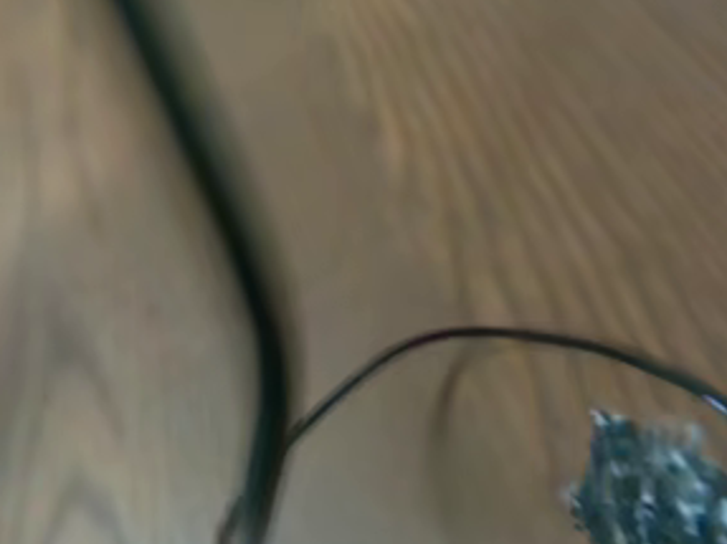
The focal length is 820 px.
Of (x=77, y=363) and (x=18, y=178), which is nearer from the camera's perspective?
(x=77, y=363)

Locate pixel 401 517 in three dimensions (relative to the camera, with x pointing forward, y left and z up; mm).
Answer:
(345, -13, -98)

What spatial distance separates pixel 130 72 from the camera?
1.923ft

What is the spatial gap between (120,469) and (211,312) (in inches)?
3.70

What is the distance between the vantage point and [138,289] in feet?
1.545

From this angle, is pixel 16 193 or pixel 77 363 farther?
pixel 16 193

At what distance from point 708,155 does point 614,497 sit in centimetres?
30.6

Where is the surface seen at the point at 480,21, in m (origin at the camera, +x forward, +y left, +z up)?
(0.464, -0.062, 0.138)

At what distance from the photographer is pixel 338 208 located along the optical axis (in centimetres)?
43.9

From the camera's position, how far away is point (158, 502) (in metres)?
0.393

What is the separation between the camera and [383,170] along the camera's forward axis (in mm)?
439

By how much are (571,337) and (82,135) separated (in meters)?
0.380

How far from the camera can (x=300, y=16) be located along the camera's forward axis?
0.534 metres

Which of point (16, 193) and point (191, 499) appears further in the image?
point (16, 193)

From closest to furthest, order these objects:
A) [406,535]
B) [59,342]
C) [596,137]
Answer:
[406,535]
[596,137]
[59,342]

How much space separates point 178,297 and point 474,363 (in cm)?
17.4

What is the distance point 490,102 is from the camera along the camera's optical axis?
1.420 feet

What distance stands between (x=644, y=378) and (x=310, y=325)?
148mm

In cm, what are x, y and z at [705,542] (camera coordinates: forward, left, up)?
(8.1, -2.9, -2.4)

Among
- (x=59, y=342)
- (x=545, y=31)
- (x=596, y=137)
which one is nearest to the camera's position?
(x=596, y=137)

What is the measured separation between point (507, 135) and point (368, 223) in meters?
0.080

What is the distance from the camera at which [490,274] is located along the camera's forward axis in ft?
1.261

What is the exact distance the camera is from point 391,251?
41.1cm
